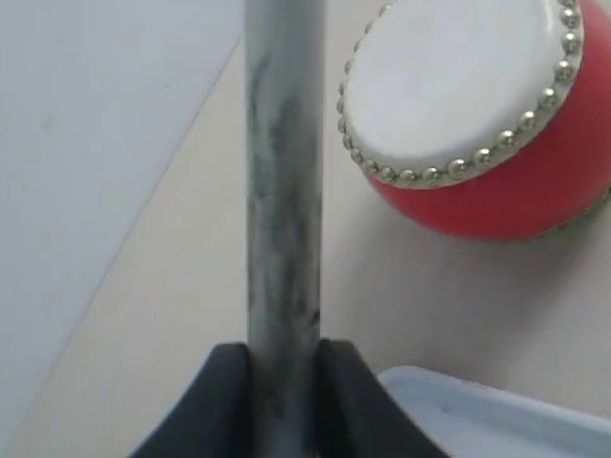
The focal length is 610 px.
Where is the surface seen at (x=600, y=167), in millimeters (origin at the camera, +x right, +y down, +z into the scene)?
(134, -28, 288)

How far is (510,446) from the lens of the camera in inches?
12.58

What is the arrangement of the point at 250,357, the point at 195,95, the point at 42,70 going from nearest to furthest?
the point at 250,357, the point at 42,70, the point at 195,95

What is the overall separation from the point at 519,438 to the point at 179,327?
0.989 feet

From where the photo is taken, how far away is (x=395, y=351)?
38.2 cm

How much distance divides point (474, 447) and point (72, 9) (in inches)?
17.06

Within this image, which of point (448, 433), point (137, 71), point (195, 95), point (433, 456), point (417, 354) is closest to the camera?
point (433, 456)

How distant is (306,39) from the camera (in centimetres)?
9.5

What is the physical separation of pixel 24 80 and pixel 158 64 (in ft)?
0.39

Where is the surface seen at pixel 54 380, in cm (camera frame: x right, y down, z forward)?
(-26.1, 15.7, 63.0)

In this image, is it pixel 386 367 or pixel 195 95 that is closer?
pixel 386 367

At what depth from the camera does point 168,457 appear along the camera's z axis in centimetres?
7.7

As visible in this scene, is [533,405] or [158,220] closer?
[533,405]

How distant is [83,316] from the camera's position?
2.061ft

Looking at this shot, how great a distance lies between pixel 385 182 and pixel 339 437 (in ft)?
0.72

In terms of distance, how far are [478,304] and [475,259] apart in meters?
0.03

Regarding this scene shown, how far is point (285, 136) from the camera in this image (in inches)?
3.82

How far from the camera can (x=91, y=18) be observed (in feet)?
1.65

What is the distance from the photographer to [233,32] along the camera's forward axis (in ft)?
1.93

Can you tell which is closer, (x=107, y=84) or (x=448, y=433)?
(x=448, y=433)

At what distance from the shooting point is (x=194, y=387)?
0.315 feet

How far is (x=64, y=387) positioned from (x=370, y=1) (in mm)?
469

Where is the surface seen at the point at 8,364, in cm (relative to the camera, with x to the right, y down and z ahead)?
(-29.3, 13.3, 59.7)
